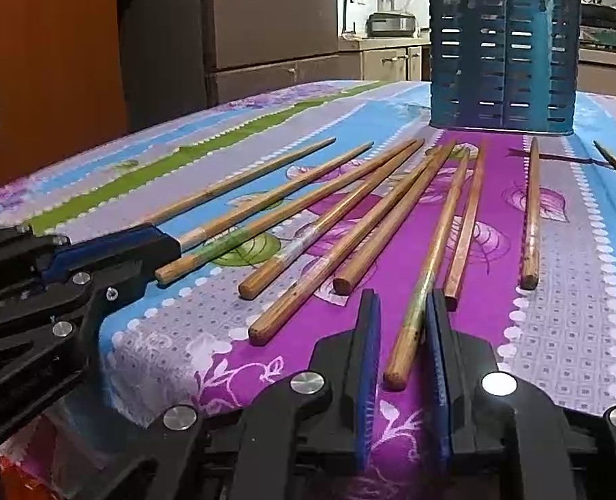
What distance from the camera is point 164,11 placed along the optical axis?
0.864 m

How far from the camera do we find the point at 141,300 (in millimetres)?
160

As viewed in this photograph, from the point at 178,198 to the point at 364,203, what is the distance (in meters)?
0.120

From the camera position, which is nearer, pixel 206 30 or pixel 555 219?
pixel 555 219

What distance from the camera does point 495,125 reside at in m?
0.352

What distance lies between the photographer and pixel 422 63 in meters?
2.534

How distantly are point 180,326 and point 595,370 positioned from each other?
0.134m

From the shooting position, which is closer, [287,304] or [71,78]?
[287,304]

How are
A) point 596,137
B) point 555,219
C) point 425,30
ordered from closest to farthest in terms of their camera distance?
1. point 555,219
2. point 596,137
3. point 425,30

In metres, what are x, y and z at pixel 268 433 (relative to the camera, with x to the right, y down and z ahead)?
(-0.008, 0.032, 0.068)

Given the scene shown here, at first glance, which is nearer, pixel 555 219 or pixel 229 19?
pixel 555 219

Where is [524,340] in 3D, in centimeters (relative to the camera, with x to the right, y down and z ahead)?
(6.5, 3.0, 11.6)

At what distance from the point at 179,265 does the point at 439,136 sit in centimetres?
26.7

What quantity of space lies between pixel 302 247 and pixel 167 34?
0.935 m

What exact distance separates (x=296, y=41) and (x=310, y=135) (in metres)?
0.804

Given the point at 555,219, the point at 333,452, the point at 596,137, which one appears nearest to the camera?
the point at 333,452

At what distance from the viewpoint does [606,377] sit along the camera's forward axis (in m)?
0.094

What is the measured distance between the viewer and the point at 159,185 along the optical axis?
0.290 meters

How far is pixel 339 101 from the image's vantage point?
0.539m

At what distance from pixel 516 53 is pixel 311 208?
25.1 cm

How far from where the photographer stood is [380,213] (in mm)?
207

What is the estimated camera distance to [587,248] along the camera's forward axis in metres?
0.156

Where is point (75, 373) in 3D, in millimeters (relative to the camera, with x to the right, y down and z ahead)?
(-68, 37, 104)
